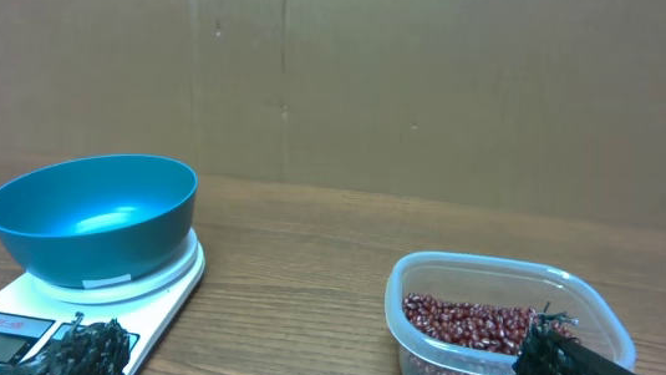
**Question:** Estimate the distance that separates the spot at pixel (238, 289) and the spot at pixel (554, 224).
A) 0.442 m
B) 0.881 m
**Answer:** A) 0.442 m

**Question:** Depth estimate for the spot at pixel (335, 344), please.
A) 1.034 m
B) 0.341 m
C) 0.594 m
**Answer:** B) 0.341 m

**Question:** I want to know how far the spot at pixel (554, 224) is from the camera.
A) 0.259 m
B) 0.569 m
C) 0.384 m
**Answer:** B) 0.569 m

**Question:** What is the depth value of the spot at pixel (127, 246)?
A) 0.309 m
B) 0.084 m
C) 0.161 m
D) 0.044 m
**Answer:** A) 0.309 m

